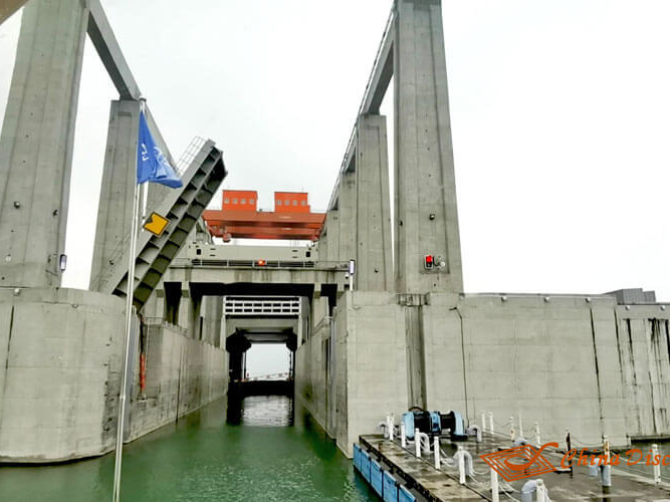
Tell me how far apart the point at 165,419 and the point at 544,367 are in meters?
20.0

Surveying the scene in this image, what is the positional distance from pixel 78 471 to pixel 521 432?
49.4 feet

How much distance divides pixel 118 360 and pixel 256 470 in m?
7.22

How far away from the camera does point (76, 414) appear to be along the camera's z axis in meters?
18.3

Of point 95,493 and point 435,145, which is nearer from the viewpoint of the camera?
point 95,493

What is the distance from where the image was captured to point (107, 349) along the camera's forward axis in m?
19.5

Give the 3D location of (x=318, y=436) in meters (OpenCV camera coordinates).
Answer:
(-0.82, 9.43, 26.52)

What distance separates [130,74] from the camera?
30.9m

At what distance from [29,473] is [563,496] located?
50.8ft

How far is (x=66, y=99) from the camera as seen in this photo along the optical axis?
2189cm

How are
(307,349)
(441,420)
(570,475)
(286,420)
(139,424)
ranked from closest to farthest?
(570,475) < (441,420) < (139,424) < (286,420) < (307,349)

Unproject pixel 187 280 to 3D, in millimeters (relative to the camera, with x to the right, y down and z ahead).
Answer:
(-10707, 2146, 37532)

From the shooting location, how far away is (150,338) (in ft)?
81.3

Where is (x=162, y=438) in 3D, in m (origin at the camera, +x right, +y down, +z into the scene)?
(-8.25, 8.94, 24.68)

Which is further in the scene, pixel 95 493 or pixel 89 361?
pixel 89 361

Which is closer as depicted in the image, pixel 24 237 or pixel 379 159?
pixel 24 237

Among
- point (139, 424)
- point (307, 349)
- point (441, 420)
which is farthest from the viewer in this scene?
point (307, 349)

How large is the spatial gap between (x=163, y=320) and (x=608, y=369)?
21072 mm

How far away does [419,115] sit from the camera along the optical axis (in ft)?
80.8

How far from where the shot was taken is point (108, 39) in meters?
27.0

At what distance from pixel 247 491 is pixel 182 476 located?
3093 mm

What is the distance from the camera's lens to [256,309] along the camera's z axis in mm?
72381

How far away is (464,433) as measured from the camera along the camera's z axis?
17.9 m
